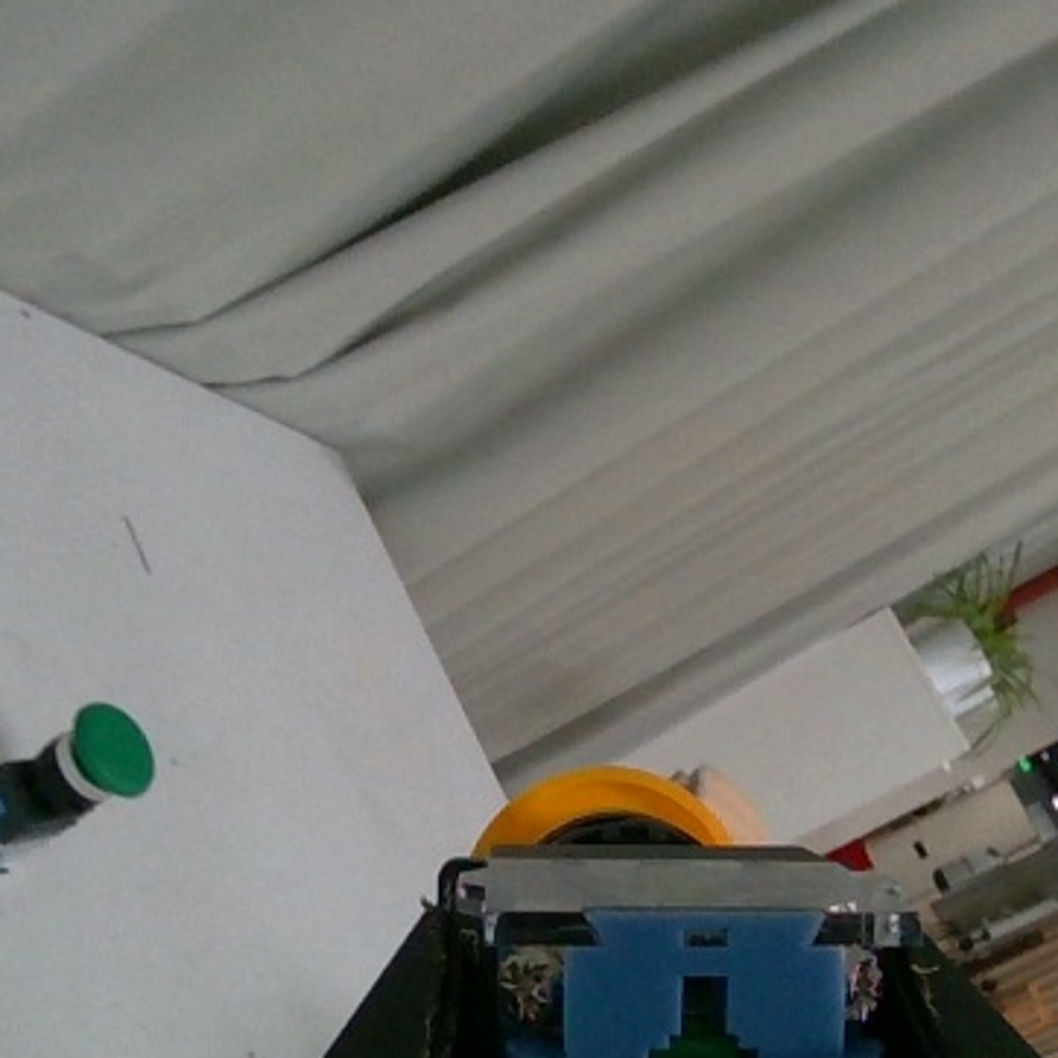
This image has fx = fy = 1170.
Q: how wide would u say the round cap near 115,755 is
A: 4 cm
